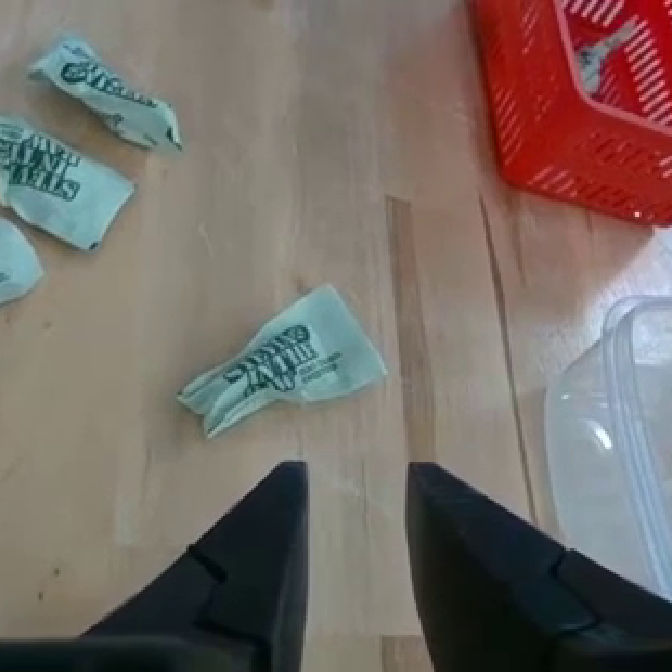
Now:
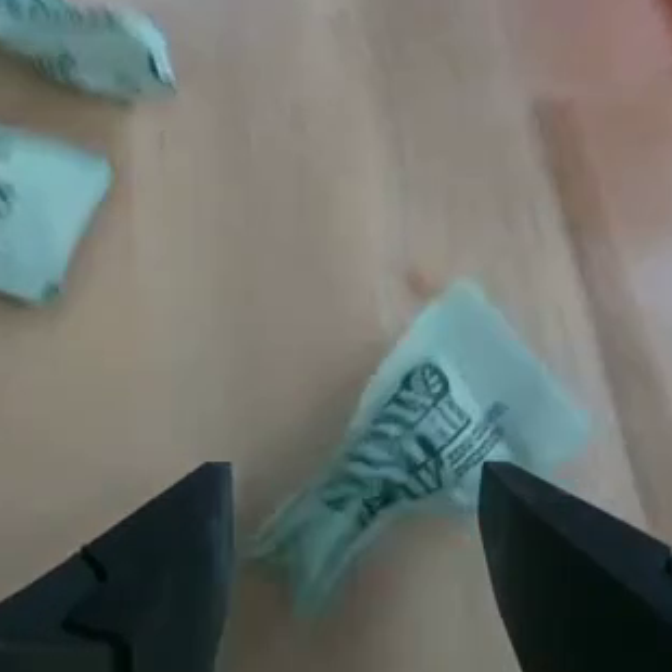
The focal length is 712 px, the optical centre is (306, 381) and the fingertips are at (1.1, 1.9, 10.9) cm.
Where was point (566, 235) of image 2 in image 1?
[392, 277]
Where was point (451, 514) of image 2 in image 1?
[297, 407]
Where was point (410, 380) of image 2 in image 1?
[288, 331]
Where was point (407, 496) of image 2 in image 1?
[273, 387]
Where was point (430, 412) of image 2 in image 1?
[293, 346]
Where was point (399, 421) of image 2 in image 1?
[276, 347]
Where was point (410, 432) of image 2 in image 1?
[280, 353]
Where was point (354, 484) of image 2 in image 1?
[243, 371]
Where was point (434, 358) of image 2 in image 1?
[304, 323]
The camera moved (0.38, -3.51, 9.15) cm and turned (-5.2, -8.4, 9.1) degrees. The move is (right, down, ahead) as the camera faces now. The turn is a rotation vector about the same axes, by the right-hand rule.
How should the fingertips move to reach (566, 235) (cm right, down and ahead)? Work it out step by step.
In image 1: (392, 277)
Lens distortion: small
Without the rotation = (392, 277) rotated by (5.2, 8.4, -9.1) degrees = (479, 185)
Shift in x = 479 - 566 = -87 px
Pixels from centre = 479 - 306 = 173 px
Depth = (focal length * move right - pixels from centre * move ahead) / shift = (712 * 0.38 - 173 * 9.15) / (-87) = (270.56 - 1582.95) / (-87) = -1312.39 / (-87) = 15.1 cm
Right of the camera = (x - centre x) * depth / focal length = (566 - 306) * 15.1 / 712 = 5.5 cm
Down from the camera = (y - centre y) * depth / focal length = (235 - 381) * 15.1 / 712 = -3.1 cm
From the fingertips = (right, down, depth) - fingertips = (5.5, -3.1, 15.1) - (1.1, 1.9, 10.9) = (4.4, -5.0, 4.2) cm
Would the fingertips close on that exact spot? no
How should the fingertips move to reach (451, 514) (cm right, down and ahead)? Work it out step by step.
In image 1: (297, 407)
Lens distortion: small
Without the rotation = (297, 407) rotated by (5.2, 8.4, -9.1) degrees = (401, 335)
Shift in y = 335 - 514 = -179 px
Pixels from centre = 335 - 381 = -46 px
Depth = (focal length * move down - pixels from centre * move ahead) / shift = (712 * (-3.51) - (-46) * 9.15) / (-179) = (-2499.12 - (-420.9)) / (-179) = -2078.22 / (-179) = 11.6 cm
Right of the camera = (x - centre x) * depth / focal length = (451 - 306) * 11.6 / 712 = 2.4 cm
Down from the camera = (y - centre y) * depth / focal length = (514 - 381) * 11.6 / 712 = 2.2 cm
From the fingertips = (right, down, depth) - fingertips = (2.4, 2.2, 11.6) - (1.1, 1.9, 10.9) = (1.3, 0.3, 0.7) cm
Would the fingertips close on that exact spot? maybe
